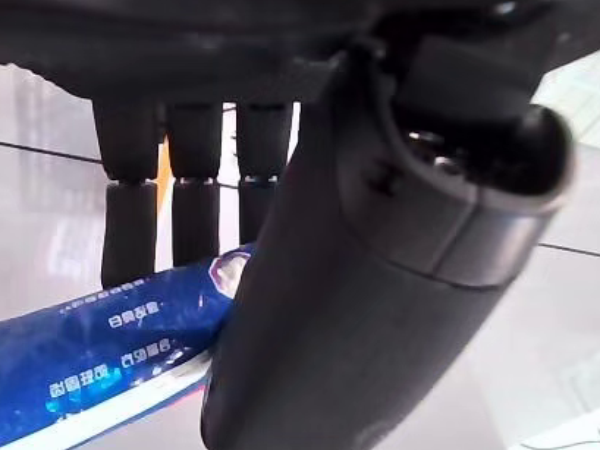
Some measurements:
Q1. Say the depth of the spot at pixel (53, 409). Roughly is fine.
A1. about 7 cm

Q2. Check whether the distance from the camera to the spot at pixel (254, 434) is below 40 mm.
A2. no

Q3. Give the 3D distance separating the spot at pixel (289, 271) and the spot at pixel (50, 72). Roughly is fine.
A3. about 5 cm

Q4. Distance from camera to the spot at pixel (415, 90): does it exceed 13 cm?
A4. no

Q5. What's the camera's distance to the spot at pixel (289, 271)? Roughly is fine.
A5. about 6 cm

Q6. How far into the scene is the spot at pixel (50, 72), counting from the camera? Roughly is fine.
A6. about 7 cm

